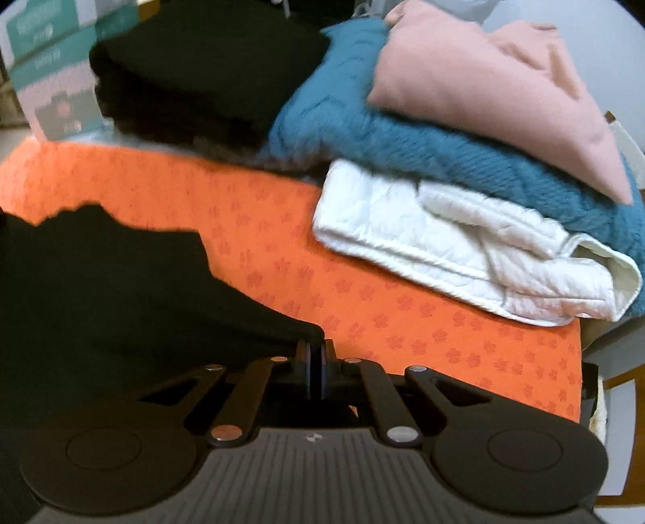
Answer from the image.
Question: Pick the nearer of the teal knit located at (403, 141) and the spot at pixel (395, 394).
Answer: The spot at pixel (395, 394).

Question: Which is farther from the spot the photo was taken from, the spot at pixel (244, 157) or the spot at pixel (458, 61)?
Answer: The spot at pixel (244, 157).

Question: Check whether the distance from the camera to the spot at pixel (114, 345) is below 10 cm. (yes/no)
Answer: No.

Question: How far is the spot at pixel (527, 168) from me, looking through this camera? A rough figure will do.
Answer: 15 cm.

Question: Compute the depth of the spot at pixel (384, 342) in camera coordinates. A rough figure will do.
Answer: 19 cm.

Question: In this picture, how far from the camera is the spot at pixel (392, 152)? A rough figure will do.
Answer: 18 cm.

